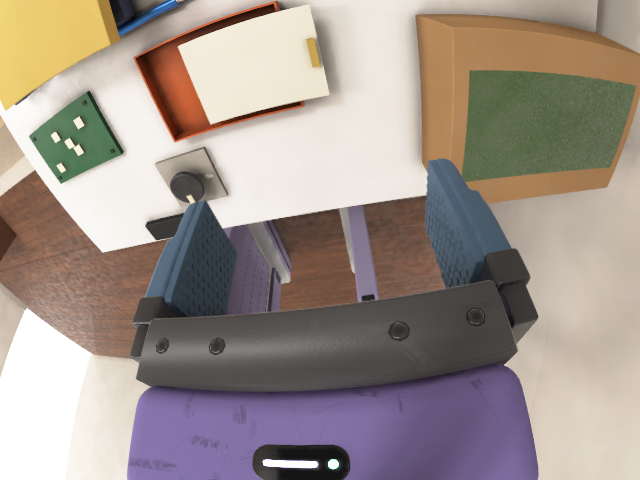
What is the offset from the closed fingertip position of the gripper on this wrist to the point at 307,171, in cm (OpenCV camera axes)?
(-2.2, -10.9, 38.5)

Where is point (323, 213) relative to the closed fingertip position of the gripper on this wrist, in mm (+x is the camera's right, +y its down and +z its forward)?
(19, -130, 1463)

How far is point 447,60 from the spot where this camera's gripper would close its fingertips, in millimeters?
269

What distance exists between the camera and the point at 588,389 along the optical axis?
49.9 cm

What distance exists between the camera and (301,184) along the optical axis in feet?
1.761

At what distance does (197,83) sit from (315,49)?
0.168m

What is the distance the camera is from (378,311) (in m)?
0.065

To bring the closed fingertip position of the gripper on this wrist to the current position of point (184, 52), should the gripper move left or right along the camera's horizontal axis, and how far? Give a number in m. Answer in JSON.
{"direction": "left", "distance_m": 0.181}

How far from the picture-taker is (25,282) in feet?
7.221

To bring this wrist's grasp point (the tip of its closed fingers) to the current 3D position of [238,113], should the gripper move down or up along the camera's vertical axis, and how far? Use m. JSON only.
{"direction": "up", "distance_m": 0.169}

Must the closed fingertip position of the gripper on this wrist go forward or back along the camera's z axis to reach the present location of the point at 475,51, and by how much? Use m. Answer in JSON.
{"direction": "forward", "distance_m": 0.110}

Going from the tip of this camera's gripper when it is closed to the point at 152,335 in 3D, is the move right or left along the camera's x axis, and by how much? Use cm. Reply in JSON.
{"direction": "left", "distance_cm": 4.8}

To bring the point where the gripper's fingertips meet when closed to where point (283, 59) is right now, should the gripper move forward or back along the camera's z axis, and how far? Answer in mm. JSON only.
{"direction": "forward", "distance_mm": 203}

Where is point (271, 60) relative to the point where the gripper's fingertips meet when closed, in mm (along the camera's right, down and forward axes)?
(-63, -221, 204)

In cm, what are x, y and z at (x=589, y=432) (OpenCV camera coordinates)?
(74.8, 53.4, 44.9)

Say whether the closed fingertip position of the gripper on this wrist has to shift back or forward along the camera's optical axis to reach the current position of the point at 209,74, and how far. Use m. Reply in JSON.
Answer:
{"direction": "forward", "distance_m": 0.211}

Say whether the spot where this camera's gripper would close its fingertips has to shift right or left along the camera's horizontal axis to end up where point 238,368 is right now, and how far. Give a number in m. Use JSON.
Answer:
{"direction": "left", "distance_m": 0.019}

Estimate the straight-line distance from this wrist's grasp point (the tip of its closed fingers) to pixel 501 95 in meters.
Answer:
0.302

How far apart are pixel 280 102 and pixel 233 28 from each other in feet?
0.410

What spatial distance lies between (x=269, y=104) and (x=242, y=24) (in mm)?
122
